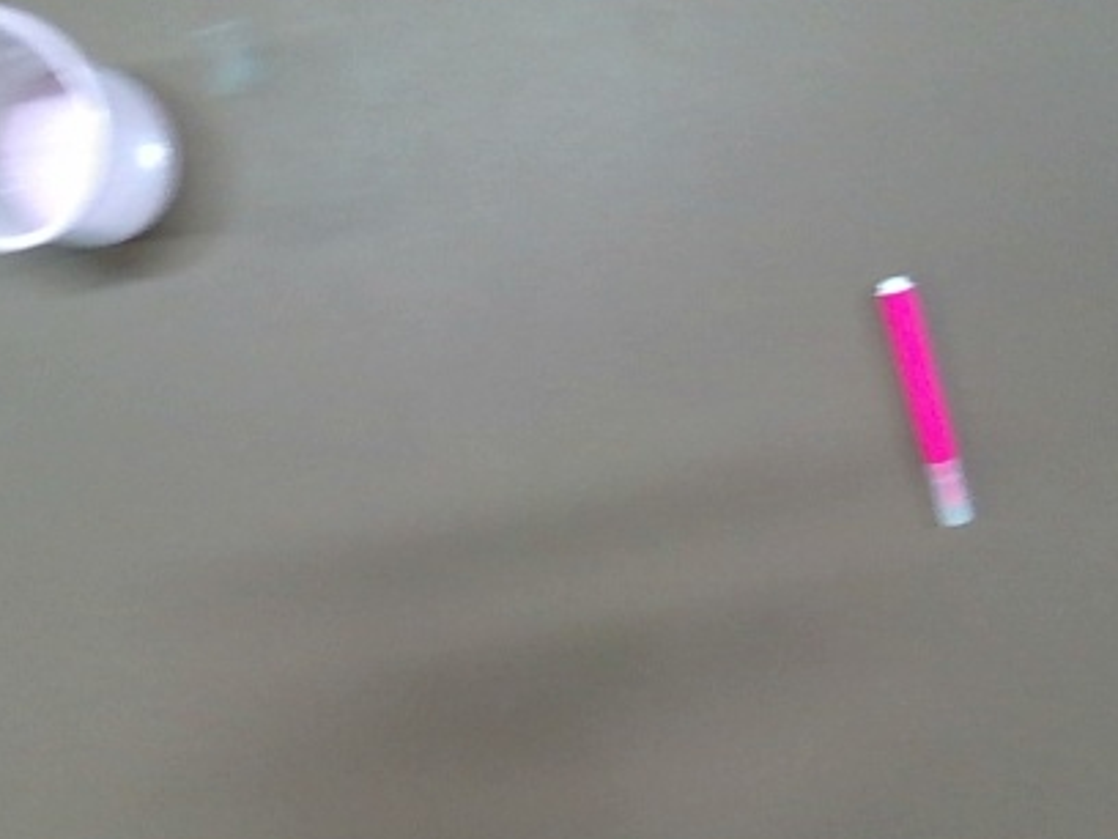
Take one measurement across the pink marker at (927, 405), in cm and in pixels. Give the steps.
Real span ≈ 13.4 cm
Edges: (893, 277), (960, 524)
Span in pixels = √((960 − 893)² + (524 − 277)²) = 256 px
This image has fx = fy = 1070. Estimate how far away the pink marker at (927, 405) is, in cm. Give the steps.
Distance from the camera = focal length × real span / span in pixels = 1070 × 13.4 / 256 = 56.0 cm
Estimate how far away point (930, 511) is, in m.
0.56
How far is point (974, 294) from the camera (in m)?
0.53
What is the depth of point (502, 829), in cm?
59.8
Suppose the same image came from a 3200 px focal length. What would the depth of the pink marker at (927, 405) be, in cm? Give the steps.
Distance from the camera = focal length × real span / span in pixels = 3200 × 13.4 / 256 = 167.5 cm
